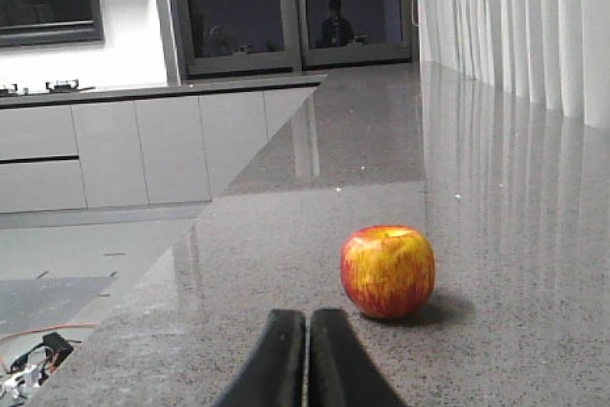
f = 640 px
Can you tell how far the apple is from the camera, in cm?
46.6 cm
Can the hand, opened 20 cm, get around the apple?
yes
